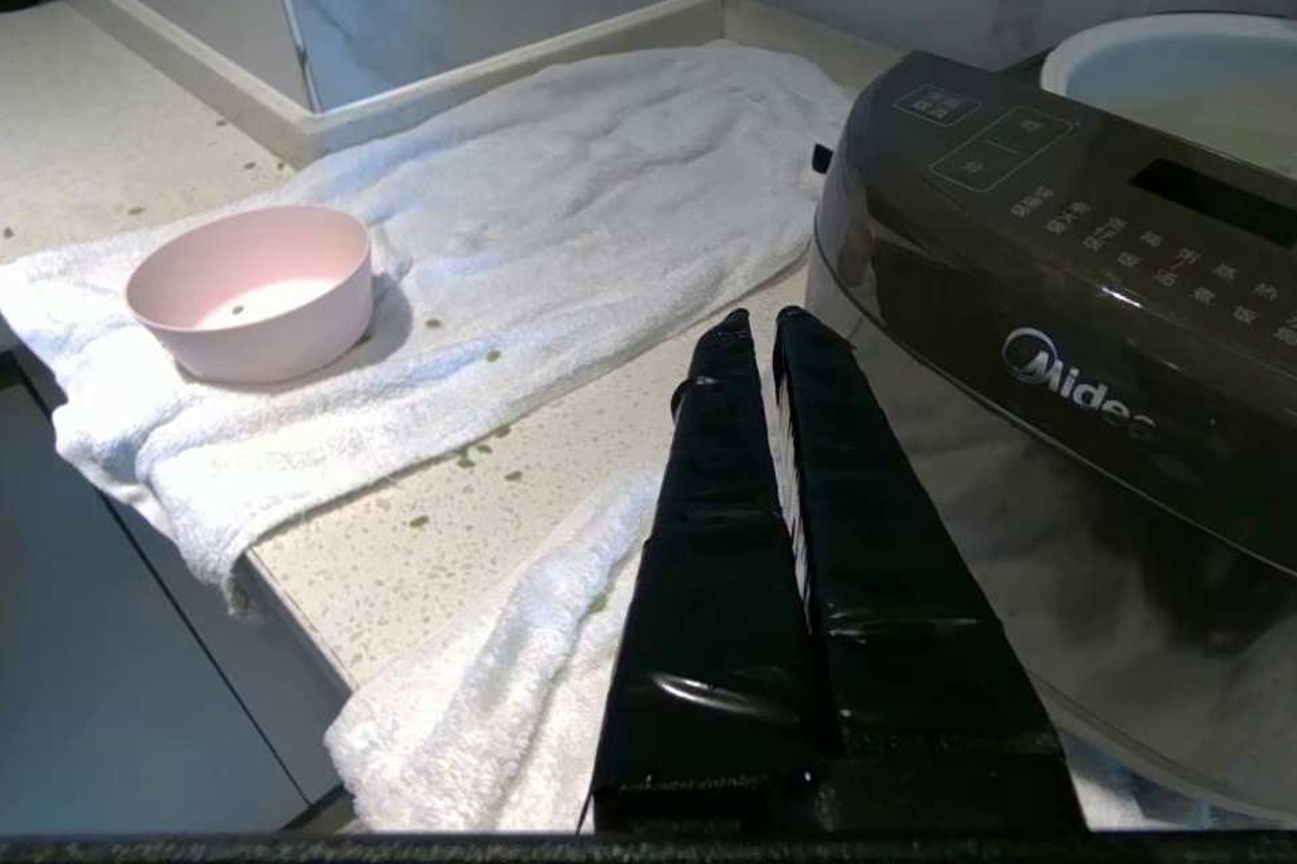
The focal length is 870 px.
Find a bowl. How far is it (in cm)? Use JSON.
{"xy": [249, 295], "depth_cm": 49.1}
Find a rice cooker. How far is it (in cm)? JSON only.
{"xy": [1190, 281], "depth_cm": 20.3}
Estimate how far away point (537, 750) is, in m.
0.300
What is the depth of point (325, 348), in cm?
43.8
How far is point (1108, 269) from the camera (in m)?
0.210
